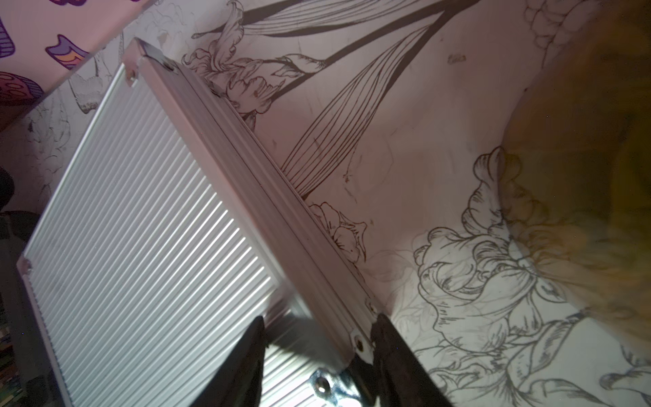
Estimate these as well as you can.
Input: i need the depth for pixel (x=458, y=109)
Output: Roughly 4.9 inches
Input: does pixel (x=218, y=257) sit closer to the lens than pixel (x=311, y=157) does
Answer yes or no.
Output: Yes
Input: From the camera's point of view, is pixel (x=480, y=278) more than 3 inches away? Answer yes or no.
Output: Yes
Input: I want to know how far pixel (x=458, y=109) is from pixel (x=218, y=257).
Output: Roughly 5.6 inches
